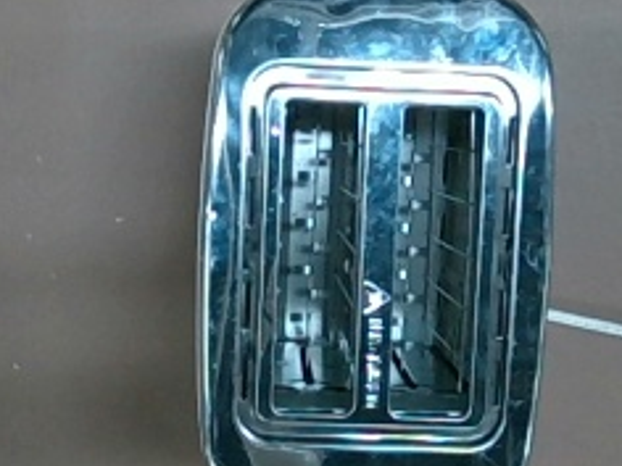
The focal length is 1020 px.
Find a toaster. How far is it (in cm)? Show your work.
Position in the image: (380, 251)
Opposite edges: (200, 246), (548, 258)
Apparent size = √((548 − 200)² + (258 − 246)²) = 348 px
Real size ≈ 15.5 cm
Depth = focal length × real size ÷ apparent size = 1020 × 15.5 ÷ 348 = 45.4 cm
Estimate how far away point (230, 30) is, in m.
0.445
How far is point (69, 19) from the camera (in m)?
0.614
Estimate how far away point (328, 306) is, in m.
0.508
